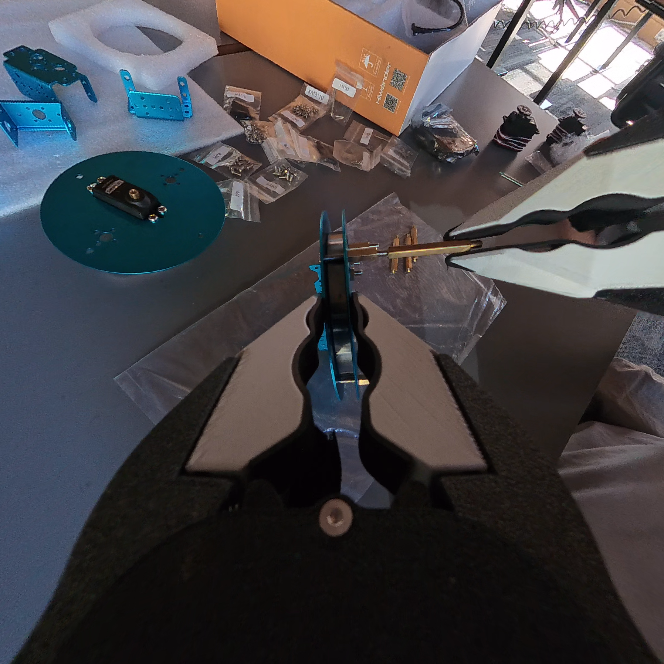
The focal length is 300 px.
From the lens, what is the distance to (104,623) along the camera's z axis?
42 millimetres

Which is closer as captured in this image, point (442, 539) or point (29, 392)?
point (442, 539)

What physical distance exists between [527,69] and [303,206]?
3.339 meters

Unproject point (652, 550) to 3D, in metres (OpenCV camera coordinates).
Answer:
(0.220, 0.149, 0.202)

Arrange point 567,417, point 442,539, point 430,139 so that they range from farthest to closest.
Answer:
point 430,139
point 567,417
point 442,539

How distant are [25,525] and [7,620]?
0.040m

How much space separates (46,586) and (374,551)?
216mm

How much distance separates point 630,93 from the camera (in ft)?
4.868

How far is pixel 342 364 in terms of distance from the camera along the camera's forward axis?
5.88 inches

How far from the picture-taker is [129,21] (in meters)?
0.348

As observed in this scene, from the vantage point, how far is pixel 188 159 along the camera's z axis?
0.295m

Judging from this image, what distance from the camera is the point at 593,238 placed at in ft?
0.558

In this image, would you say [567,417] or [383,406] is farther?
[567,417]

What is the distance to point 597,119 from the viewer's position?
229.4 centimetres

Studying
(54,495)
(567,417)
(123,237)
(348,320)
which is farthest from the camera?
(567,417)

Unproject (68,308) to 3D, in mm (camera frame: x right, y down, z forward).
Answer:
(-188, -17, 219)

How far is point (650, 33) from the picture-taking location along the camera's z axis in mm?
2967

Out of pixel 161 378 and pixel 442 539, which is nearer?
pixel 442 539

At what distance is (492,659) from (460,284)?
11.88 inches

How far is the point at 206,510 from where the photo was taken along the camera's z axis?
0.057 m

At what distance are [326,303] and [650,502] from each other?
11.71 inches

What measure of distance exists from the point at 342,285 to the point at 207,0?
0.562 meters

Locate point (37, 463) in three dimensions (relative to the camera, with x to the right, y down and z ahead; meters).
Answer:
(-0.172, 0.077, 0.182)
